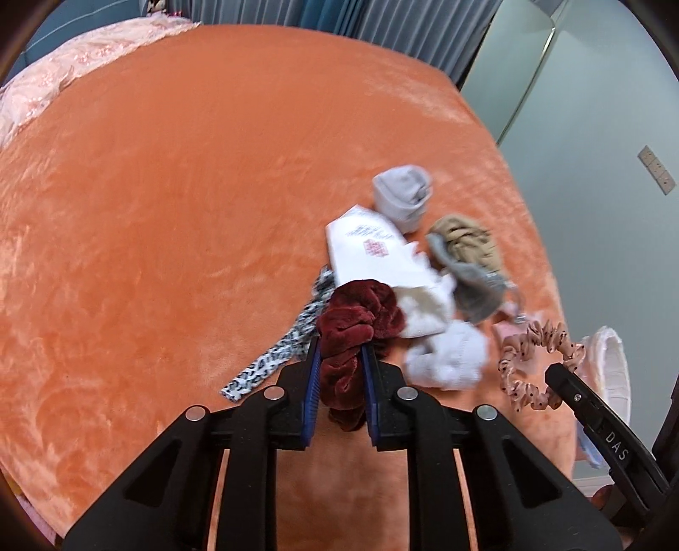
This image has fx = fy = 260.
Operator: How far is the orange bedspread located at <170, 212> from me, looking through this camera? Use centimeters.
Robot: 20.6
Operator: Farther one, point <504, 205> or the dark red scrunchie located at <357, 322>?
Robot: point <504, 205>
Operator: Is point <433, 127> or is point <330, 172> the farther one from the camera?
Robot: point <433, 127>
Operator: Check if point <211, 416> is closer to camera than point <409, 296>. Reply YES or NO.
Robot: YES
Operator: Tell me the distance from the camera to point <289, 323>. Use centimeters.
Robot: 18.7
Operator: Estimate depth: point <118, 265>. Use centimeters.
Robot: 16.7
Operator: Report the point-to-point distance between the dark red scrunchie located at <357, 322> and the orange bedspread located at <170, 212>. Use centimeters.
Robot: 20.9
